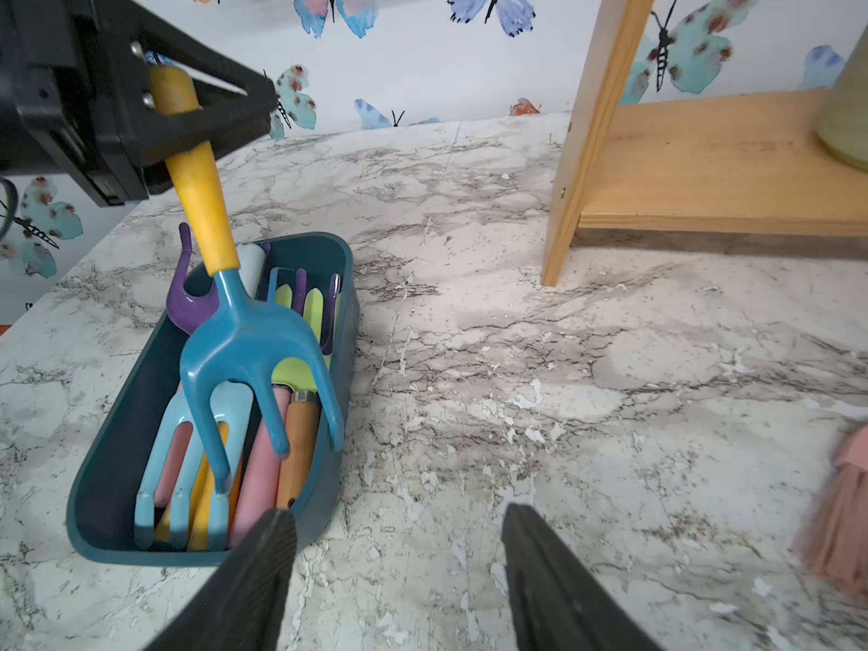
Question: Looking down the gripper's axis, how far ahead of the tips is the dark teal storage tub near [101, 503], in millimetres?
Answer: Approx. 91 millimetres.

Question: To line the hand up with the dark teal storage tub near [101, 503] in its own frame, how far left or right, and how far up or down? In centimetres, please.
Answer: Left 17.9 centimetres and down 10.6 centimetres.

